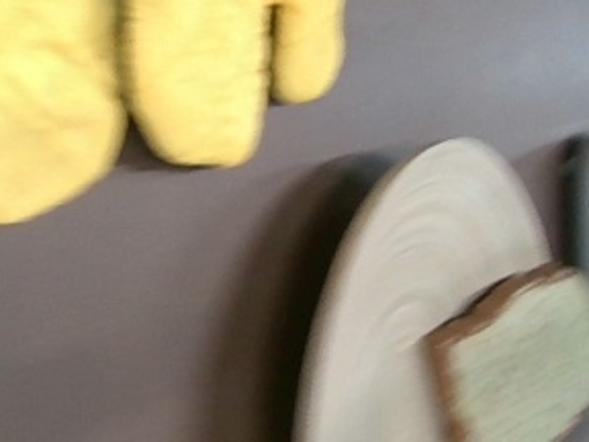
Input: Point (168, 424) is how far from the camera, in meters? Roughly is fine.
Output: ~0.32 meters.
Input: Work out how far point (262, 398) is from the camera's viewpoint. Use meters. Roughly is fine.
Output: ~0.38 meters.
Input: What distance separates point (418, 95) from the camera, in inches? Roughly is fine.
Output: ~20 inches.
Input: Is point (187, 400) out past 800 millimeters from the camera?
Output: Nope.
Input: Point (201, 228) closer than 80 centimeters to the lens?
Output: Yep.
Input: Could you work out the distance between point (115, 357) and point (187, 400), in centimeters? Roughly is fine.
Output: ~5 centimeters.
